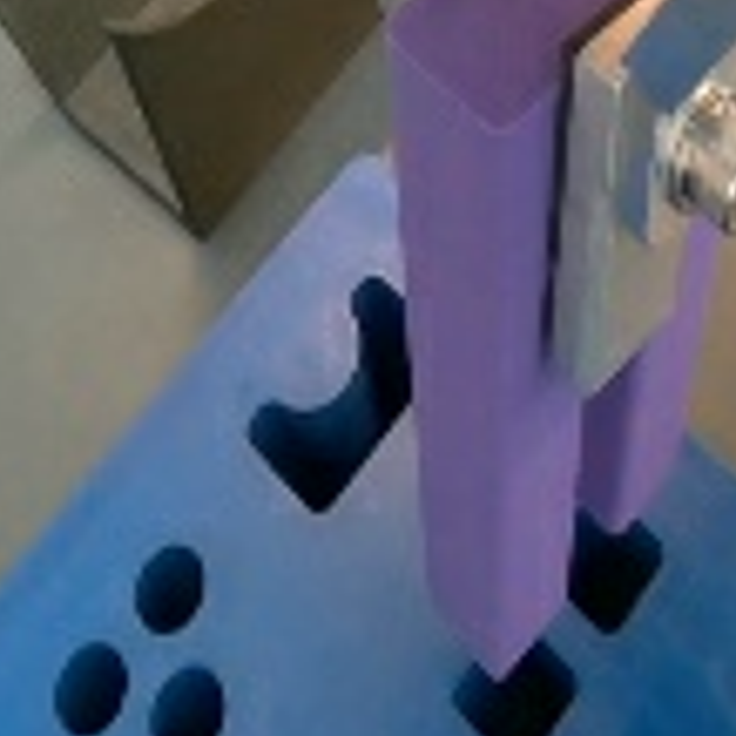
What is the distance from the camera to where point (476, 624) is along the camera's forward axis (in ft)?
0.623

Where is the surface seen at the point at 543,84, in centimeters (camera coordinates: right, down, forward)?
(2.0, -2.5, 12.3)

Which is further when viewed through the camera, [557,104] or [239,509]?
[239,509]

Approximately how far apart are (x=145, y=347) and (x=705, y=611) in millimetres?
206

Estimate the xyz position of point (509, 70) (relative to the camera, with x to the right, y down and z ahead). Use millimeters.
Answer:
(17, -26, 125)

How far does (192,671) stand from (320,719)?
1.38 inches

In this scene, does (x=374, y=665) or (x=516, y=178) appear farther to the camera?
(x=374, y=665)

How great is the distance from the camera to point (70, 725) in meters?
0.268

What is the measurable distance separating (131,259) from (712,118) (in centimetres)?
29.6

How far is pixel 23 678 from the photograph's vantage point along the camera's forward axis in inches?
10.61

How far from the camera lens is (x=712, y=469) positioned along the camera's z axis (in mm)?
255

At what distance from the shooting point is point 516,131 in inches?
4.80

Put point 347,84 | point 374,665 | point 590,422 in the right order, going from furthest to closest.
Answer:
point 347,84, point 374,665, point 590,422

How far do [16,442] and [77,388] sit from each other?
0.077 feet

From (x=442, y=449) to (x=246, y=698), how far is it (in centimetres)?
10.9

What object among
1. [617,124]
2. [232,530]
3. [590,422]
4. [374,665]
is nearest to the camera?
[617,124]

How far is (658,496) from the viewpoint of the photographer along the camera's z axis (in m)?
0.255

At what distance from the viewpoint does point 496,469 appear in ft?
0.518

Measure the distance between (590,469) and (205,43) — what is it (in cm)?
19.9

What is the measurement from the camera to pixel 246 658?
25.9 cm

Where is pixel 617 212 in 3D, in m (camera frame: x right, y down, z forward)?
(0.030, -0.014, 0.125)

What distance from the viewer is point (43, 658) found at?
0.271 meters

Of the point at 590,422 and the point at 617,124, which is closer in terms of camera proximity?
the point at 617,124
